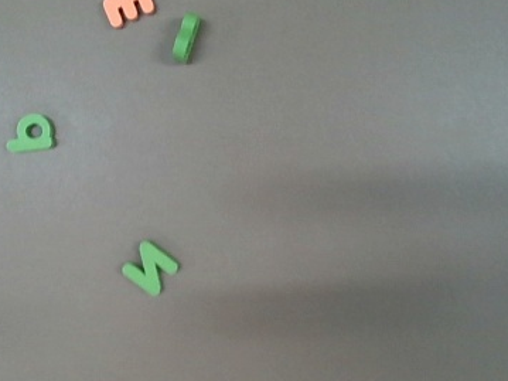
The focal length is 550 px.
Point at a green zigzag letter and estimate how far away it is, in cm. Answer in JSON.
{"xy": [153, 258], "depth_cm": 39.3}
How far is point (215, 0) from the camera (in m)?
0.373
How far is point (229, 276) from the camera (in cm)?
40.1
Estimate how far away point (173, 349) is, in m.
0.410
